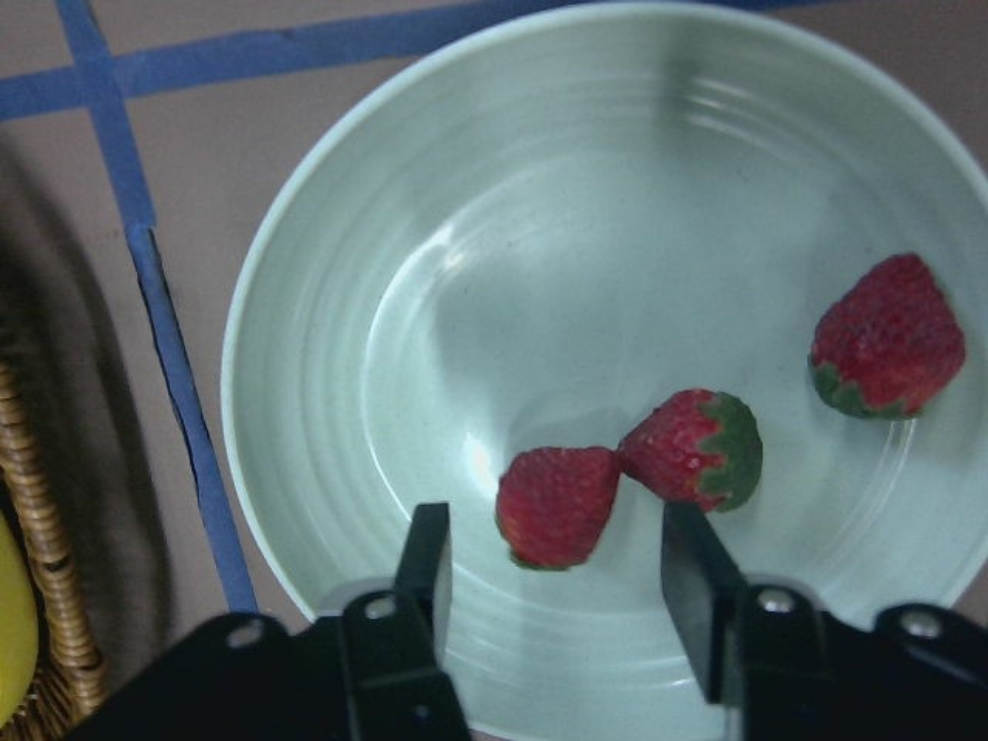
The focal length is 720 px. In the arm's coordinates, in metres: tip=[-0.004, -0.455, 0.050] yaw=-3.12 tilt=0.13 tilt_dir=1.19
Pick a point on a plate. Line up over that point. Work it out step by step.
Plate: pixel (598, 209)
Where the gripper would land: (558, 486)
Error right in the picture ≈ 0.008 m
Error up in the picture ≈ 0.067 m
Picture right, in the arm's axes = (cos(yaw), sin(yaw)) = (cos(-3.12), sin(-3.12)) = (-1.000, -0.022)
Picture up, in the arm's axes = (-sin(yaw), cos(yaw)) = (0.022, -1.000)
Move = error right × picture right + error up × picture up = 0.008 × (-1.000, -0.022) + 0.067 × (0.022, -1.000) = (-0.007, -0.067) m
Goal = tip + move = (-0.004, -0.455) + (-0.007, -0.067) = (-0.011, -0.522) m
Distance to move = √((-0.007)² + (-0.067)²) = 0.067 m
Already lined up (within 0.02 m)? 0.067 ≥ 0.02, so no
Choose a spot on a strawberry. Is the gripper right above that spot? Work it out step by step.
Strawberry: pixel (886, 351)
Where the gripper would land: (558, 486)
Error right in the picture ≈ 0.074 m
Error up in the picture ≈ 0.037 m
Picture right, in the arm's axes = (cos(yaw), sin(yaw)) = (cos(-3.12), sin(-3.12)) = (-1.000, -0.022)
Picture up, in the arm's axes = (-sin(yaw), cos(yaw)) = (0.022, -1.000)
Move = error right × picture right + error up × picture up = 0.074 × (-1.000, -0.022) + 0.037 × (0.022, -1.000) = (-0.073, -0.039) m
Goal = tip + move = (-0.004, -0.455) + (-0.073, -0.039) = (-0.077, -0.494) m
Distance to move = √((-0.073)² + (-0.039)²) = 0.083 m
Lined up (within 0.02 m)? 0.083 ≥ 0.02, so no
